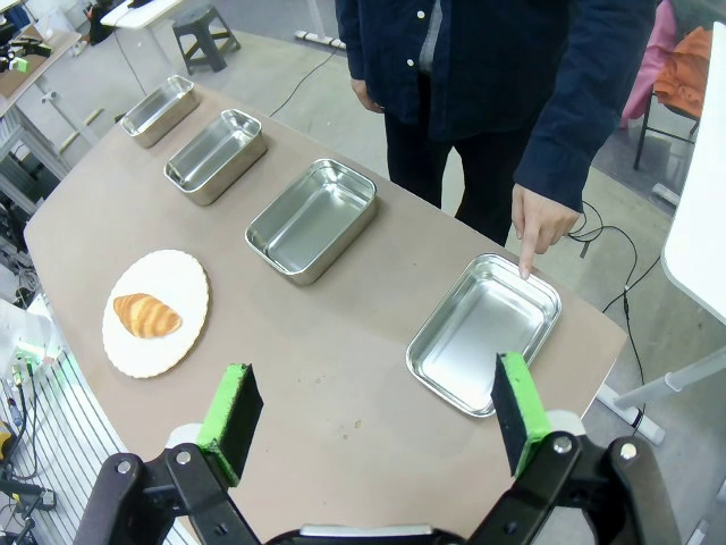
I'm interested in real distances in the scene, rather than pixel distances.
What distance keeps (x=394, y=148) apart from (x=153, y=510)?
933 millimetres

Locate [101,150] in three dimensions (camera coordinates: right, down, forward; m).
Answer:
(-0.666, -0.331, 0.858)

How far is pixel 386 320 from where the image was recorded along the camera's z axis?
0.540 m

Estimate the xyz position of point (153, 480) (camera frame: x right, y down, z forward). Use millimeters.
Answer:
(-52, 50, 84)

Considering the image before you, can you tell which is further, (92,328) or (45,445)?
(45,445)

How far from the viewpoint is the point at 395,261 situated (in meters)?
0.575

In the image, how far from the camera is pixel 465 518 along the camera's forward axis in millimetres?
411

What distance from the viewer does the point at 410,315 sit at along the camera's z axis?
1.763 feet

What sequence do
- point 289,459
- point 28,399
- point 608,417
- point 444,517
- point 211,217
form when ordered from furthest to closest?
point 608,417
point 28,399
point 211,217
point 289,459
point 444,517

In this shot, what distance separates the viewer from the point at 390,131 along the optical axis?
88.6 cm

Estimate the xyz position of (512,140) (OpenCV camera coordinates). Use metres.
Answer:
(0.294, -0.278, 0.744)

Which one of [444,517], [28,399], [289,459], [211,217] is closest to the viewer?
[444,517]

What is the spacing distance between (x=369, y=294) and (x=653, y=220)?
151.7 centimetres

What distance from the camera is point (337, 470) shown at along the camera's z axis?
465mm

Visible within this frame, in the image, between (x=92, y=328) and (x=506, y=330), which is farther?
(x=92, y=328)

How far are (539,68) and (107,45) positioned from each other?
14.689 ft

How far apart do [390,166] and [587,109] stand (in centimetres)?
67.3

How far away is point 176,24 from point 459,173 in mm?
2069

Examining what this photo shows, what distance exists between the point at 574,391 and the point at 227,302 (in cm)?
50.3

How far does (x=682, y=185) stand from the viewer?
1.458m

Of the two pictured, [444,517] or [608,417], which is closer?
[444,517]

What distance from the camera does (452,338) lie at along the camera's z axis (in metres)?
0.513

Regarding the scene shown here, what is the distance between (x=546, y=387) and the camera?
465mm
